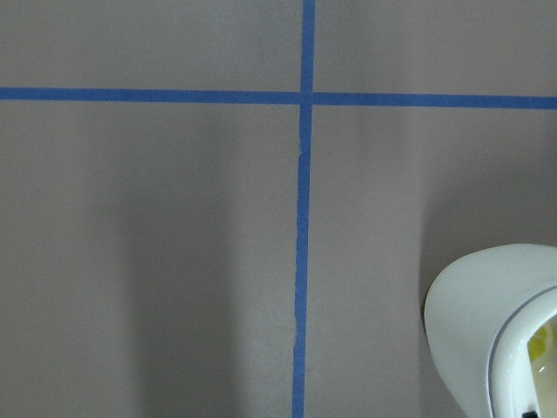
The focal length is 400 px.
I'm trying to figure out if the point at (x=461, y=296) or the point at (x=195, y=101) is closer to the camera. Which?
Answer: the point at (x=461, y=296)
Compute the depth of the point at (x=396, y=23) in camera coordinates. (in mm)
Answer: approximately 325 millimetres
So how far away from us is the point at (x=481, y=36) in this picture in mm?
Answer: approximately 325 millimetres
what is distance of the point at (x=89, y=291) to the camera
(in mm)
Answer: approximately 340 millimetres
